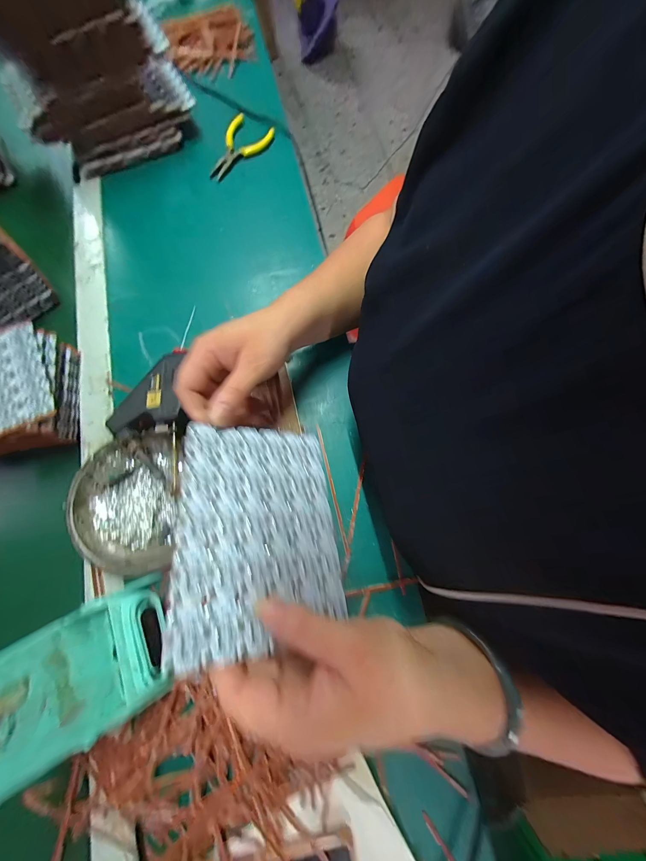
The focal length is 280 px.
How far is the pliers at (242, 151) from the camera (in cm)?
42.8
